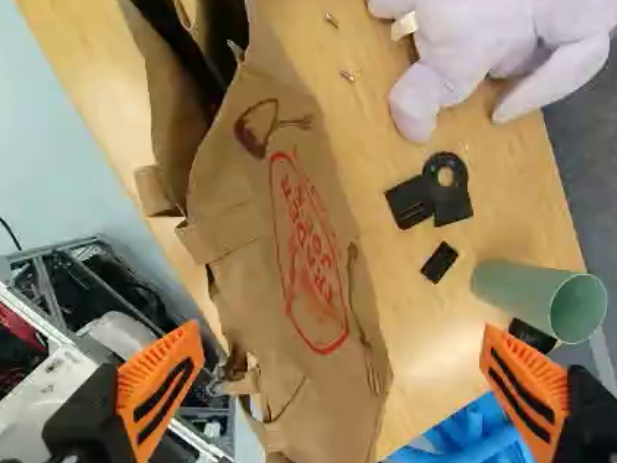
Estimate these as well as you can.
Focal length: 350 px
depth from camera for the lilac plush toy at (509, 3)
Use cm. roughly 38.0 cm
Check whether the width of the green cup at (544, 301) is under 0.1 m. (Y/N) Y
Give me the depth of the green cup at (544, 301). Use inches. roughly 16.4 in
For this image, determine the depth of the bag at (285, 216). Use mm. roughly 291 mm
